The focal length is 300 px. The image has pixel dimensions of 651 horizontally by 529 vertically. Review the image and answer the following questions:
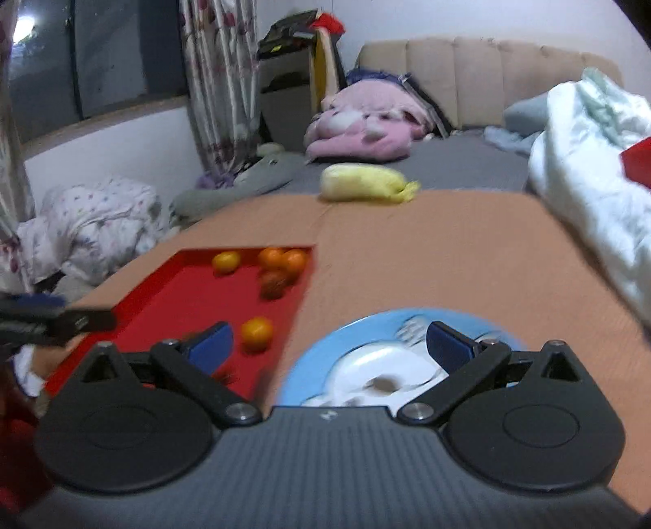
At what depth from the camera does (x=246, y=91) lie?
1.65m

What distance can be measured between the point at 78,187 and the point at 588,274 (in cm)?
133.9

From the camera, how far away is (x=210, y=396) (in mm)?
60

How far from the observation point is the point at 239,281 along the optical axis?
0.42m

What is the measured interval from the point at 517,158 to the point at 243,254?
0.99 meters

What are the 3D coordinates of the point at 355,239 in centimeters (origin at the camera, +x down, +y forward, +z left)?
(-2.0, 48.9, -4.0)

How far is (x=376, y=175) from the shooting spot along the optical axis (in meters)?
0.62

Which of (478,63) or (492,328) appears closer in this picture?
(492,328)

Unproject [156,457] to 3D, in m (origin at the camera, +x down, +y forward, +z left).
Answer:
(0.036, 0.037, 0.031)

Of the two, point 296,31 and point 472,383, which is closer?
point 472,383

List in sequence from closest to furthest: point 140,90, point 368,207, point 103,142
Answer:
1. point 368,207
2. point 103,142
3. point 140,90

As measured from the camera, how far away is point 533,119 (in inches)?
36.32

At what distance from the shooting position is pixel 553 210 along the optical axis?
1.509ft

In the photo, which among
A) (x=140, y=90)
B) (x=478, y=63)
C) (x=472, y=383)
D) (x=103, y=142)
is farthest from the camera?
(x=478, y=63)

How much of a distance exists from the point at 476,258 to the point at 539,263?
0.315 feet

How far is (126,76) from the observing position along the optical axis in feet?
3.92

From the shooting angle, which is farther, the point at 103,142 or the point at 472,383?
the point at 103,142

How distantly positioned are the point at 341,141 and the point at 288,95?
111.9 cm

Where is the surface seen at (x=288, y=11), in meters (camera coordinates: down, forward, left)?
(-1.788, 1.713, 0.316)

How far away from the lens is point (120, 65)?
3.705 ft

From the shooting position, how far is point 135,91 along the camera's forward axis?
4.198ft

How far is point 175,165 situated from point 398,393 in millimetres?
1652

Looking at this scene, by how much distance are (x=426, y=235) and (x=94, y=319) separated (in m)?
0.45
